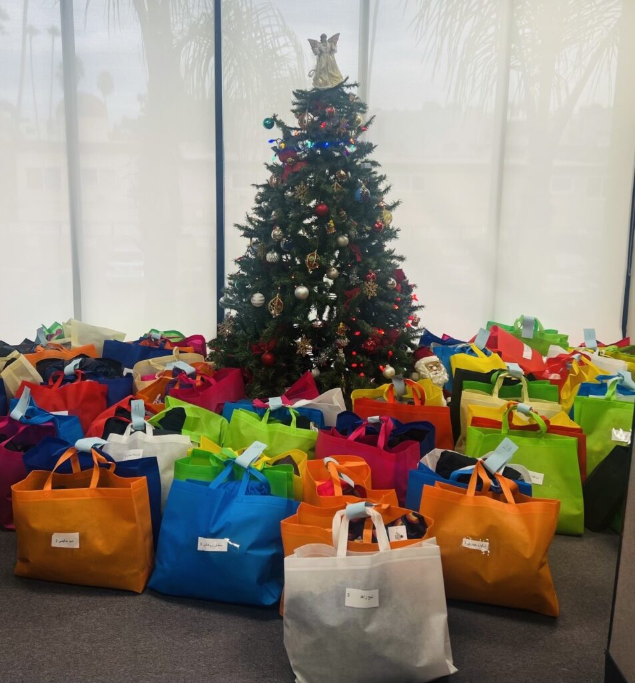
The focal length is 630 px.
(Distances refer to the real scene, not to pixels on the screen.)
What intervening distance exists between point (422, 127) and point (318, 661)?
3828 millimetres

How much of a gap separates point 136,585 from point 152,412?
2.99 feet

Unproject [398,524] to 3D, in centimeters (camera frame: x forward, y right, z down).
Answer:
(174, 22, 51)

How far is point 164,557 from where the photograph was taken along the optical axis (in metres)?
1.91

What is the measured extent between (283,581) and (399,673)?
512mm

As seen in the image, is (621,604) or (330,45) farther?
(330,45)

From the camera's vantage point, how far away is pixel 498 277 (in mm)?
4660

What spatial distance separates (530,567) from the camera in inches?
69.2

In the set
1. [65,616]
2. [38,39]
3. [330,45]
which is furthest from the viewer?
[38,39]

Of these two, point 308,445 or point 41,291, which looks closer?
point 308,445

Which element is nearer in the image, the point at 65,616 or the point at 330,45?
the point at 65,616

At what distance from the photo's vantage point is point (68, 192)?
4.56 meters

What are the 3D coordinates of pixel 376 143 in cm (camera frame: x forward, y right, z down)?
(448, 42, -142)

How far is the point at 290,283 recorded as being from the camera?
3090 millimetres

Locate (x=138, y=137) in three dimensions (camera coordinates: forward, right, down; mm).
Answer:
(4531, -1295, -1475)

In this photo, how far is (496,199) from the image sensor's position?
15.0 feet

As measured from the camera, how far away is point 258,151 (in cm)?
453

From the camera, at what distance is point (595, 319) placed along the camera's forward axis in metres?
4.68

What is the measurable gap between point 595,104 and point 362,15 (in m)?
1.75

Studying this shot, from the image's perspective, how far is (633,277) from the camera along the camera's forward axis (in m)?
4.58

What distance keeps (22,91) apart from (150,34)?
38.0 inches

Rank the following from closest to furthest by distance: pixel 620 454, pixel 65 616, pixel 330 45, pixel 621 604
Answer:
pixel 621 604 < pixel 65 616 < pixel 620 454 < pixel 330 45

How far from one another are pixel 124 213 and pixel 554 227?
3150 mm
